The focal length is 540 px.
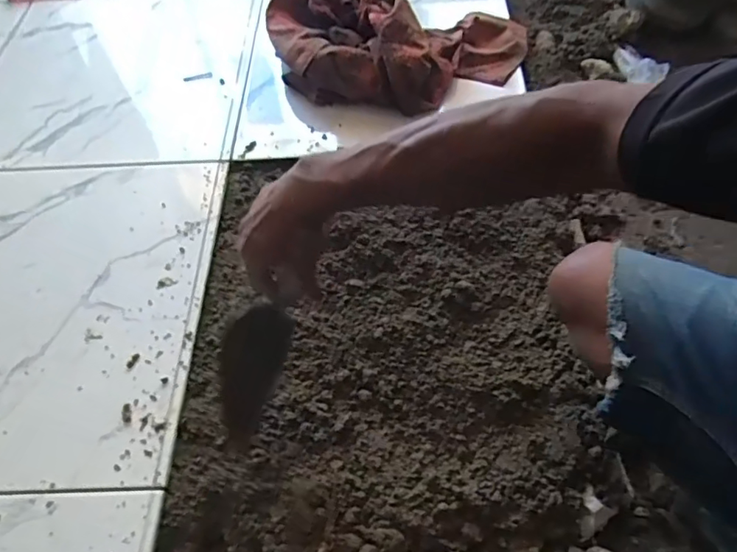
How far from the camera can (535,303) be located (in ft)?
2.379

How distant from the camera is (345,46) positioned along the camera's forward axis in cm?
89.2

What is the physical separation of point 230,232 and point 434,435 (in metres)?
0.428

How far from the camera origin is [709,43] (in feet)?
3.524

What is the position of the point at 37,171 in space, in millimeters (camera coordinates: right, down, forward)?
(-547, -174, 934)

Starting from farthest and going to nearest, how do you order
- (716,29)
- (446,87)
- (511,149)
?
(716,29), (446,87), (511,149)

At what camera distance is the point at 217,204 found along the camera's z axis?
0.851 meters

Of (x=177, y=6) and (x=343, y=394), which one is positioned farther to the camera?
(x=177, y=6)

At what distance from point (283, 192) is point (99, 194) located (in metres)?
0.561

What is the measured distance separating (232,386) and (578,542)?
425 millimetres

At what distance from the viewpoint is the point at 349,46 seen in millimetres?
884

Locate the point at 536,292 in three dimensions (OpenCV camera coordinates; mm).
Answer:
(236, 23, 736)

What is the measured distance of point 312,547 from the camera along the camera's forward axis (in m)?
0.593

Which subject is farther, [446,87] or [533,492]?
[446,87]

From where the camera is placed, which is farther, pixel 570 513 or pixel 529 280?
pixel 529 280

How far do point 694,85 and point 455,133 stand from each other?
15.3 centimetres

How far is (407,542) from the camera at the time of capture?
59.5 cm

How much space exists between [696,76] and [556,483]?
0.472m

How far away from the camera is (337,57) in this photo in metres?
0.888

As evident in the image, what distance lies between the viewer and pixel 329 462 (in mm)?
632

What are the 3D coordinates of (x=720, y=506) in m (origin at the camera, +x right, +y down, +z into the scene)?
(0.328, 0.214, 0.480)

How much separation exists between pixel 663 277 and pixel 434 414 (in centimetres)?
30.5

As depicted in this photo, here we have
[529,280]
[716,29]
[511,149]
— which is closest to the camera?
[511,149]
